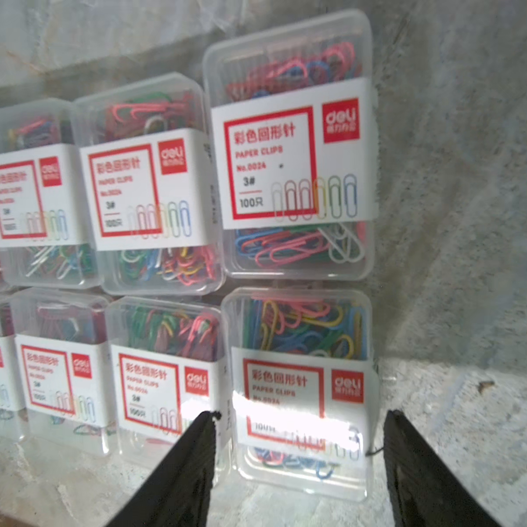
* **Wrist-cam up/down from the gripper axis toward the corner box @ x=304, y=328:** Up
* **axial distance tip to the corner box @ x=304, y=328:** 15 mm
